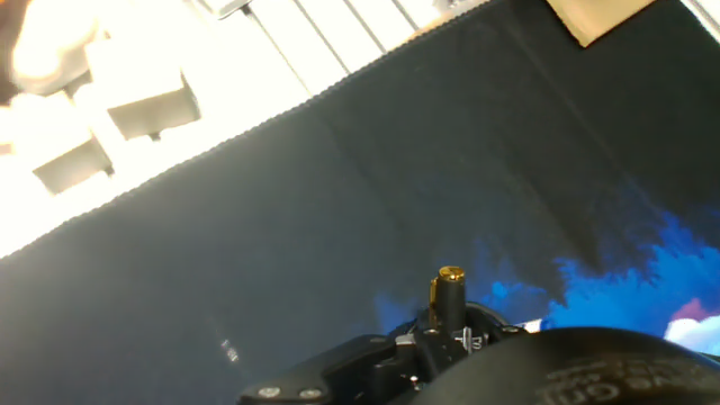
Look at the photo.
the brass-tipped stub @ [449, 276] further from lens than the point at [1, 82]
No.
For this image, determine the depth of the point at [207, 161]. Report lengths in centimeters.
44.2 cm.
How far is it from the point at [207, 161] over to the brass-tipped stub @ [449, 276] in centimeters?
33.4 cm.
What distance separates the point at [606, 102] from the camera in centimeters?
52.9 cm.
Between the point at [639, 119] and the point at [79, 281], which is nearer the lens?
The point at [79, 281].
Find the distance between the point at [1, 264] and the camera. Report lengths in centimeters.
38.9 cm.
